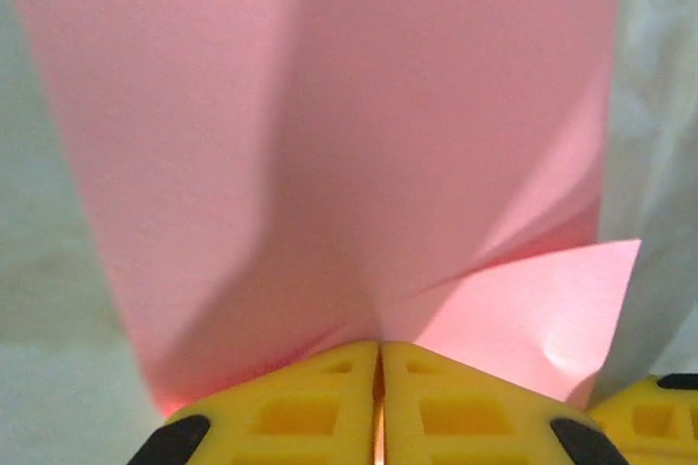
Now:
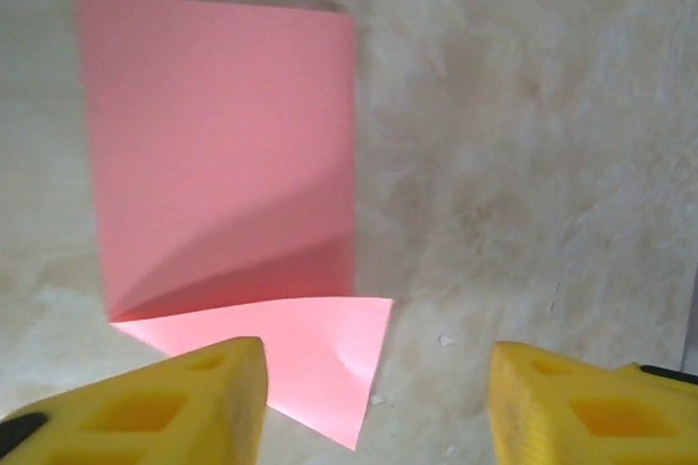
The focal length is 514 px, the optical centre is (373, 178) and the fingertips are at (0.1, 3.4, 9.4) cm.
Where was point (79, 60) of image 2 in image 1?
out of view
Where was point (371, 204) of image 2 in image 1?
[627, 84]
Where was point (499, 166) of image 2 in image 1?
out of view
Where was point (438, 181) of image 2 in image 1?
out of view
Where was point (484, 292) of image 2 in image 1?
out of view
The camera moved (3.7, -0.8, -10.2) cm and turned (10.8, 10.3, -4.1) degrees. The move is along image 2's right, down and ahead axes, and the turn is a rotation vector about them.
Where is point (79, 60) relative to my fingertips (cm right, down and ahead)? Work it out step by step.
In image 1: out of view, so can't triangulate
Depth by eye ≈ 14.6 cm
Right of the camera ≈ -8.5 cm
Down from the camera ≈ -3.4 cm
Offset = (right, down, depth) - fingertips = (-8.5, -3.4, 14.6) - (0.1, 3.4, 9.4) = (-8.6, -6.8, 5.2) cm
If I closed now, would that point be between the fingertips? no
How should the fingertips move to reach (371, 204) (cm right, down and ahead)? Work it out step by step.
In image 1: (627, 84)
Lens distortion: small
Corrected for the turn = (627, 84) rotated by (-10.8, -10.3, 4.1) degrees = (520, 199)
Disparity in x = 520 - 371 = 149 px
Pixels from centre = 520 - 373 = 147 px
Depth = (focal length * move right - pixels from centre * move ahead) / disparity = (514 * 3.7 - 147 * (-10.2)) / 149 = (1901.8 - (-1499.4)) / 149 = 3401.2 / 149 = 22.8 cm
Right of the camera = (x - centre x) * depth / focal length = (371 - 373) * 22.8 / 514 = -0.1 cm
Down from the camera = (y - centre y) * depth / focal length = (204 - 178) * 22.8 / 514 = 1.2 cm
Offset = (right, down, depth) - fingertips = (-0.1, 1.2, 22.8) - (0.1, 3.4, 9.4) = (-0.2, -2.2, 13.4) cm
If I closed now, would that point be between the fingertips? no
